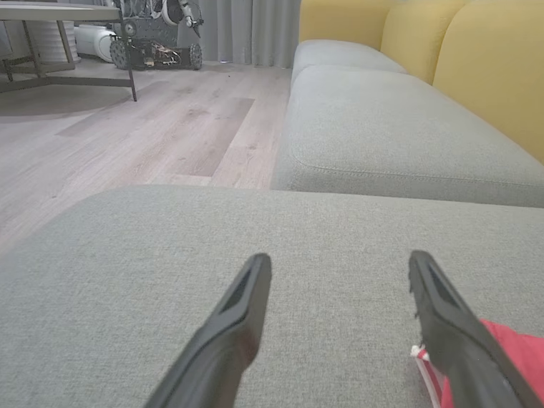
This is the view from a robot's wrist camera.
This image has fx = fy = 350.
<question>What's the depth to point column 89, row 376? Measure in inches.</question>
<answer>Roughly 8.6in from the viewpoint.</answer>
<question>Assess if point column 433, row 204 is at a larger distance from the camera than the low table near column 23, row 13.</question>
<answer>No</answer>
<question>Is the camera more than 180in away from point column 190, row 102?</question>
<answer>No</answer>
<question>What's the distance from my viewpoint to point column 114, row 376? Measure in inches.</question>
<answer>About 8.5in.</answer>
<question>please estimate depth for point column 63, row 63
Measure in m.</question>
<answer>Point column 63, row 63 sits about 2.885m away.</answer>
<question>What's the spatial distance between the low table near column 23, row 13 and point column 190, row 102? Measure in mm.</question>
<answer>I'd say 822mm.</answer>
